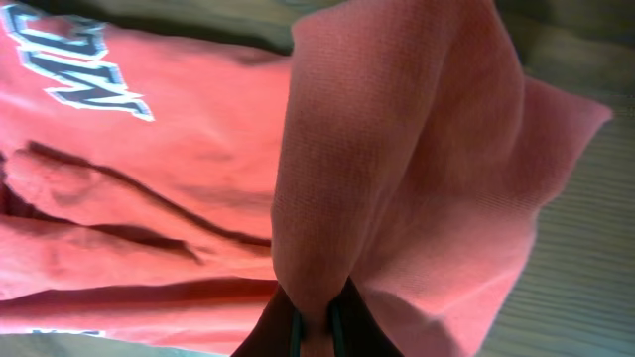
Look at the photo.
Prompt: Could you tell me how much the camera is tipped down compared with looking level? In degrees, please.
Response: 76

